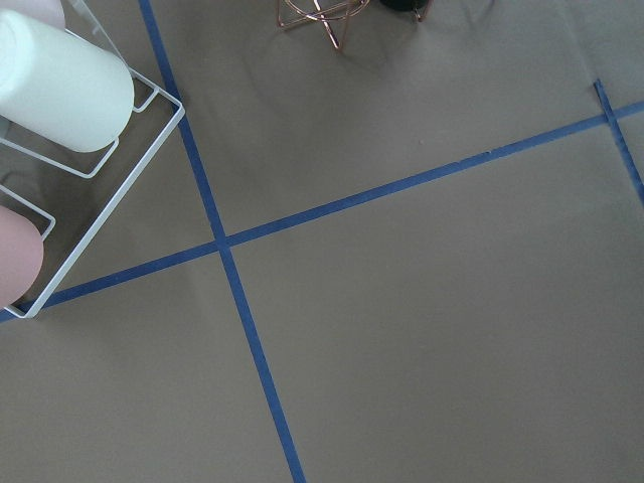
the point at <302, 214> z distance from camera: 17 inches
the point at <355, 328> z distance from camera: 17 inches
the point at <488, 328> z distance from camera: 17 inches
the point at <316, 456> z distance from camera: 16 inches
